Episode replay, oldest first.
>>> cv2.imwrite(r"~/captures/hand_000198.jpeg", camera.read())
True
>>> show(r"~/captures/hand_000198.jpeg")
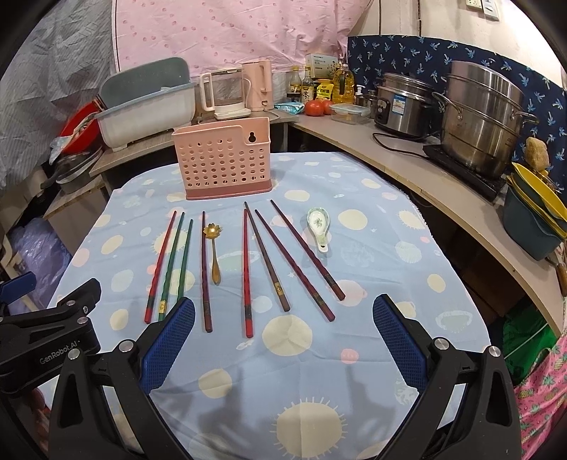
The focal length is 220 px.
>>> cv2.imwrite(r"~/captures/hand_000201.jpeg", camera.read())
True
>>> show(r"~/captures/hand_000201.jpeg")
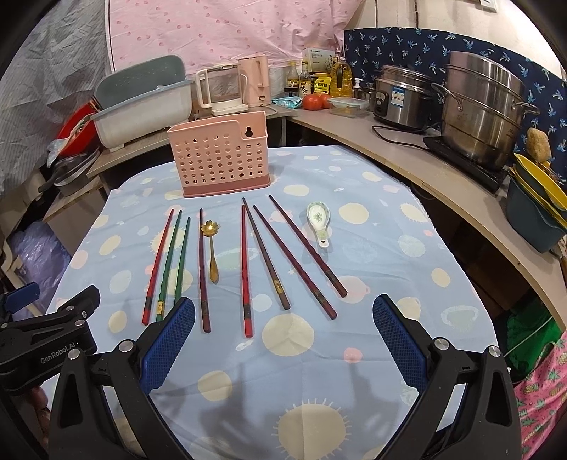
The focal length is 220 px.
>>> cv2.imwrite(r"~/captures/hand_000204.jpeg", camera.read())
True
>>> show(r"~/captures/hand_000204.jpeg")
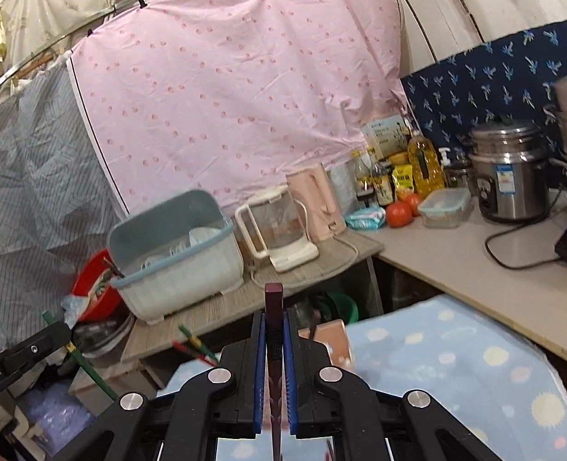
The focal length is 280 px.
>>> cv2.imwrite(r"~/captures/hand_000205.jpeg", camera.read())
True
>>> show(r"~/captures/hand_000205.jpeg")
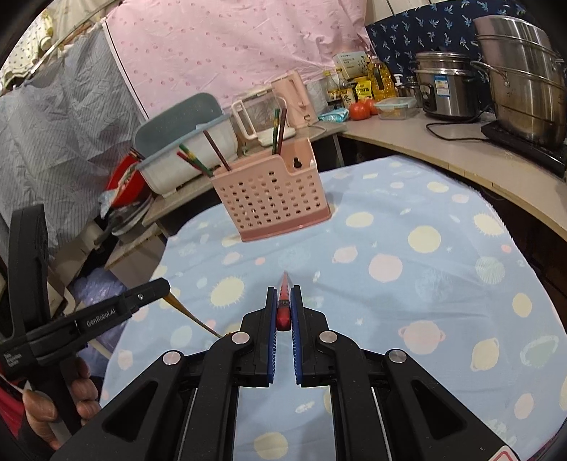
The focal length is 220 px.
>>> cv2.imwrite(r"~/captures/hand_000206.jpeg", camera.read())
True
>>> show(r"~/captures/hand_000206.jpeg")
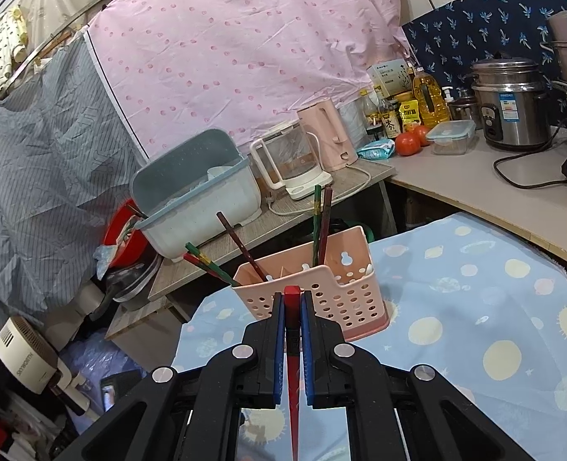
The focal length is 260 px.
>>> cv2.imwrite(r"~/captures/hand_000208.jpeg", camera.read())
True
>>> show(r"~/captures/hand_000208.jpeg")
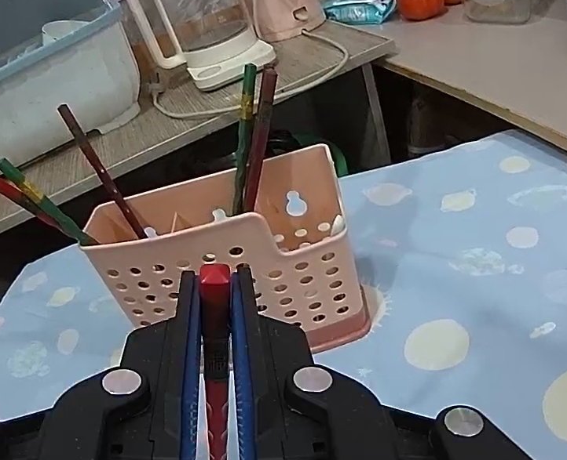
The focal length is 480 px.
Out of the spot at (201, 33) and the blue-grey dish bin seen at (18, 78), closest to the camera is the blue-grey dish bin seen at (18, 78).
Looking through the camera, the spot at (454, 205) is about 472mm away.
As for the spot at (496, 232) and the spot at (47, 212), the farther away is the spot at (496, 232).
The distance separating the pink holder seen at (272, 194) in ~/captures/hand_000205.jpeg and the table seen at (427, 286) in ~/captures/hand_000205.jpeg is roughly 279mm.
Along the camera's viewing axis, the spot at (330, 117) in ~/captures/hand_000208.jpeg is 922mm out.
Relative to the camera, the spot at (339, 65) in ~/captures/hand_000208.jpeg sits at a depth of 678mm.
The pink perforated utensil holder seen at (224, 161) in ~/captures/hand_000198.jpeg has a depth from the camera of 386mm.
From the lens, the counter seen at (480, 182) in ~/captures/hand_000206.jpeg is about 461mm away.
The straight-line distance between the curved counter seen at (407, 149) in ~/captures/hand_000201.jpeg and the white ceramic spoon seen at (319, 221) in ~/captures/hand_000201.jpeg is 438mm.
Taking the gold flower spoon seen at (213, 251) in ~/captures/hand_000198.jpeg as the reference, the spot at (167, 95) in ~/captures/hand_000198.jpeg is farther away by 246mm.
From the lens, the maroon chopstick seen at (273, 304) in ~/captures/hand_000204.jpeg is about 110mm away.
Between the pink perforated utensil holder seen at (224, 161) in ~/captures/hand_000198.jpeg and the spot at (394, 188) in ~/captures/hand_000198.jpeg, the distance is 397mm.
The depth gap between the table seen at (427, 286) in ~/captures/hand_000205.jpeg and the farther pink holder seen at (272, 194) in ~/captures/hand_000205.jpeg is 155mm.
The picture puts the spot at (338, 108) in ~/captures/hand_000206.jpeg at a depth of 988mm.
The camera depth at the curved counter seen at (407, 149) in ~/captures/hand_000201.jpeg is 541mm.
